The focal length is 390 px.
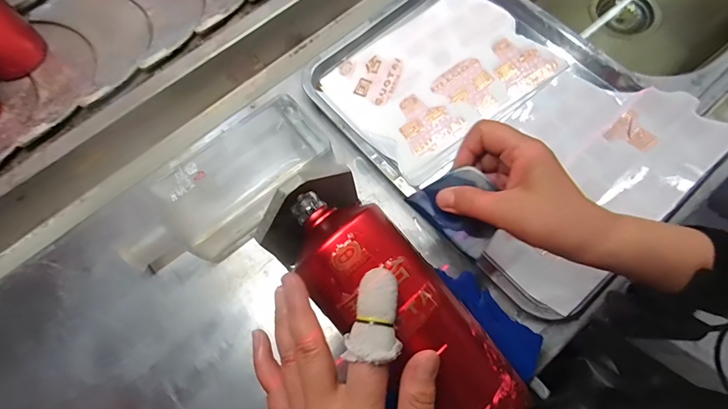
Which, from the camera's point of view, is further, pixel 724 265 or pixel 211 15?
pixel 211 15

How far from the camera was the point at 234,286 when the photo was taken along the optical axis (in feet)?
1.30

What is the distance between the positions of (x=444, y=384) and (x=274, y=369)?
0.387 ft

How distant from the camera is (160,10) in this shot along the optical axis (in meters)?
0.49

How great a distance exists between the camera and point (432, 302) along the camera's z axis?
0.26 meters

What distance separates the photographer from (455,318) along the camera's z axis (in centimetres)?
27.6

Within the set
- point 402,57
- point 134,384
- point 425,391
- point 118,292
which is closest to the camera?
point 425,391

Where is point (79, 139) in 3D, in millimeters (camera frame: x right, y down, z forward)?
(-317, -73, 431)

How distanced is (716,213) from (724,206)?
2.8cm

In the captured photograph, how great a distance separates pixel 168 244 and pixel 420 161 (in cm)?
27.5

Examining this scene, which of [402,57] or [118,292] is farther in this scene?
[402,57]

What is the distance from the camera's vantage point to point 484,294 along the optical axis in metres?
0.34

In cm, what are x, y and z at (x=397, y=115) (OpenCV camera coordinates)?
(3.9, -10.2, 44.4)

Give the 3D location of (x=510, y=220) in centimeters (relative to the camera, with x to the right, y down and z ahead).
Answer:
(10.4, 1.1, 27.5)

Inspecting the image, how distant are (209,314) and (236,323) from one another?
3.1cm

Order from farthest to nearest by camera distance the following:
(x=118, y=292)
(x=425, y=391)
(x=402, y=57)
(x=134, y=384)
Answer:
(x=402, y=57), (x=118, y=292), (x=134, y=384), (x=425, y=391)

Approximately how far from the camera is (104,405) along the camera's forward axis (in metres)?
0.36

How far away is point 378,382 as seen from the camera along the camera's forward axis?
8.89 inches

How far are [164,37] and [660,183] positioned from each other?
57.4cm

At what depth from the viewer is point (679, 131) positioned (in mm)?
409

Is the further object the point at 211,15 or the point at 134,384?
the point at 211,15

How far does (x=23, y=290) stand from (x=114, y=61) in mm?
273

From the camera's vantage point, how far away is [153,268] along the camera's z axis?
41.0 cm
